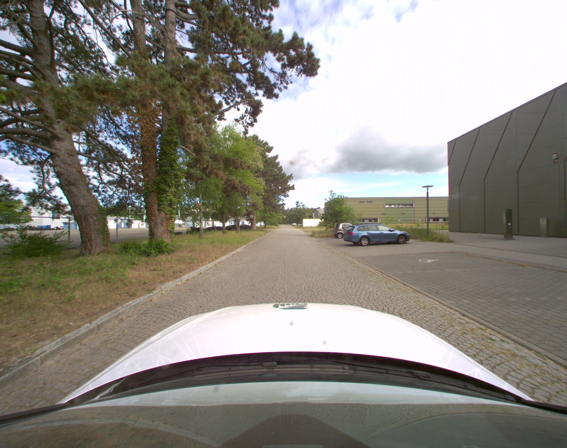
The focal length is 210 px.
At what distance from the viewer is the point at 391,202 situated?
3037 inches

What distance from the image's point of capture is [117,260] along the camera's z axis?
6.75m

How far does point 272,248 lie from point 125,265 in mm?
7960

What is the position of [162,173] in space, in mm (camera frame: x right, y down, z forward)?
(-5130, -1988, 8701)

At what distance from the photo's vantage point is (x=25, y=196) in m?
11.1

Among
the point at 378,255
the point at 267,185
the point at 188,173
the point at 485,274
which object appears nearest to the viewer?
the point at 485,274

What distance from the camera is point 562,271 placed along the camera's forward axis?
614 centimetres

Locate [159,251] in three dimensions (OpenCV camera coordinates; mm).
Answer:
(-4993, 1117, 8280)

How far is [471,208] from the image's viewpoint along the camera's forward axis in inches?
817

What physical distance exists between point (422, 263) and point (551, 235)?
14.5m

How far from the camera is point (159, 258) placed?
768 cm

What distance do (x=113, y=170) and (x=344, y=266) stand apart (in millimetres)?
12898

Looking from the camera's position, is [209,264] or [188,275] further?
[209,264]

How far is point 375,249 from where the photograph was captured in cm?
1227

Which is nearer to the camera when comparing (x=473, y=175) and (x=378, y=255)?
(x=378, y=255)

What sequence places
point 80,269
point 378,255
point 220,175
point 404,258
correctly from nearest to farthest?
point 80,269
point 404,258
point 378,255
point 220,175

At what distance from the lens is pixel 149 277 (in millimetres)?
5369

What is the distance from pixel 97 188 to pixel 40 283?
25.1 feet

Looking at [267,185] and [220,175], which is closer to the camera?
[220,175]

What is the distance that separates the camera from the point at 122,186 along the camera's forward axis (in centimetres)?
1286

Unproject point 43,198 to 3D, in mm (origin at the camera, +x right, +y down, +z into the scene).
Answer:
(-12664, -1256, 11009)

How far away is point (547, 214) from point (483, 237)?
12.7 ft

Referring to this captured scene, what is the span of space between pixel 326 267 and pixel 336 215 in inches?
747
